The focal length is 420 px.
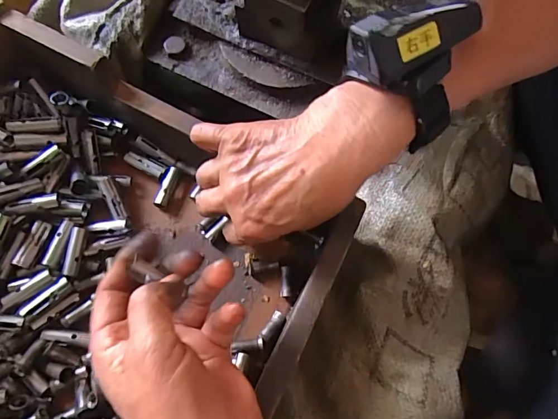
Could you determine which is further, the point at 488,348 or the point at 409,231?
the point at 488,348

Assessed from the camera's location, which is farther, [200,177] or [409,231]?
[409,231]

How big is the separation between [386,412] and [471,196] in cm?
20.3

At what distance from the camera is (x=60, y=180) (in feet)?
1.153

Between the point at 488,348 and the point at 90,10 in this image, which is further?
the point at 488,348

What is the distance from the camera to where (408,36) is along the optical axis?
0.709 ft

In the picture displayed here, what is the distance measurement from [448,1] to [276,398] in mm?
249

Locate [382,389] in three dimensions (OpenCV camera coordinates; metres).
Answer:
(0.078, 0.136, 0.320)

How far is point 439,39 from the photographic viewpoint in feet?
0.731

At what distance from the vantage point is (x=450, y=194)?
37.9 centimetres

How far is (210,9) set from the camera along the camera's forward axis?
14.83 inches

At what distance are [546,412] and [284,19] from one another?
0.403m

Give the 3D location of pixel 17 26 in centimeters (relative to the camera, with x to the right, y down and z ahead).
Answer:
(-20.0, -14.0, 32.4)

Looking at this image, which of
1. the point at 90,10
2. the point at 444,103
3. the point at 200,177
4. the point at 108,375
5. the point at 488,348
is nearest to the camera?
the point at 108,375

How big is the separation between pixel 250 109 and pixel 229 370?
0.744 ft

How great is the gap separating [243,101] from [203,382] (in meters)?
0.248

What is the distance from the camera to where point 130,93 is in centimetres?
33.9

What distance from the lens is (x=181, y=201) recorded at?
0.368 meters

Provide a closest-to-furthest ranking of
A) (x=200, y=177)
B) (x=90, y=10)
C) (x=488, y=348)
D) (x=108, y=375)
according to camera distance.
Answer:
(x=108, y=375)
(x=200, y=177)
(x=90, y=10)
(x=488, y=348)

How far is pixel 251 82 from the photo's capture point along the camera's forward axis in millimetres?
372

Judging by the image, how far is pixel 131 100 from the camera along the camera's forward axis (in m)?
0.338

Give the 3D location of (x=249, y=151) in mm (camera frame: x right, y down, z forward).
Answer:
(-19, -38, 276)

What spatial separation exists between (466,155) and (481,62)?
15.0 cm
